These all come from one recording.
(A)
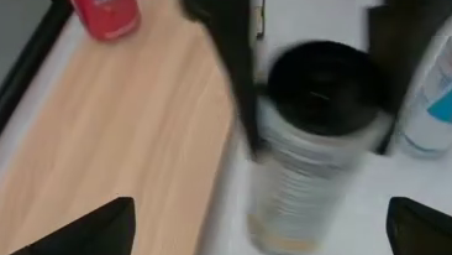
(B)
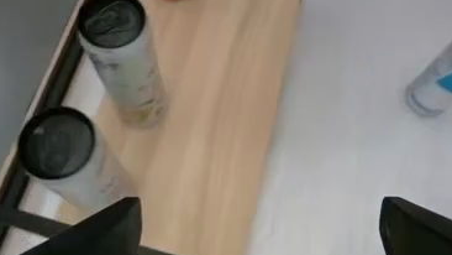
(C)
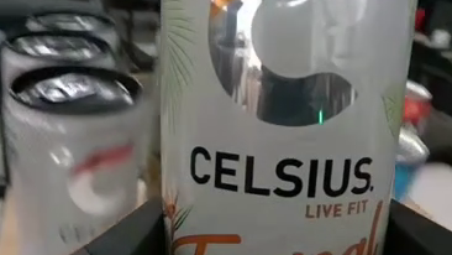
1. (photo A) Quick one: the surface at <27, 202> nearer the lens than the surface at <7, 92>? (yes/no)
Yes.
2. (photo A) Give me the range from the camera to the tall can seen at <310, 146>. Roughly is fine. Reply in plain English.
16 cm.
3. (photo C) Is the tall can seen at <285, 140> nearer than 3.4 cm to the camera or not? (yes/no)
No.
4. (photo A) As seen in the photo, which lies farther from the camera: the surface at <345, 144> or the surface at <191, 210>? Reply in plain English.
The farther one is the surface at <191, 210>.
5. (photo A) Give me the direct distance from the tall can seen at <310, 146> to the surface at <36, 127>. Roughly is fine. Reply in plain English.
About 31 cm, straight-line.
